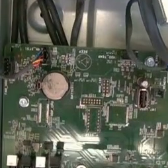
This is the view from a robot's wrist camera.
**What's the depth to point column 137, row 26? Round it.**
21 centimetres.

**If you measured straight from point column 11, row 118 to point column 22, row 62 with a ruler, what would you get? Round it.**
4 centimetres.

**Give me the range from the camera to point column 8, row 45. Round it.**
20 centimetres.

**i need the depth for point column 142, row 141
Round it.**
21 centimetres.

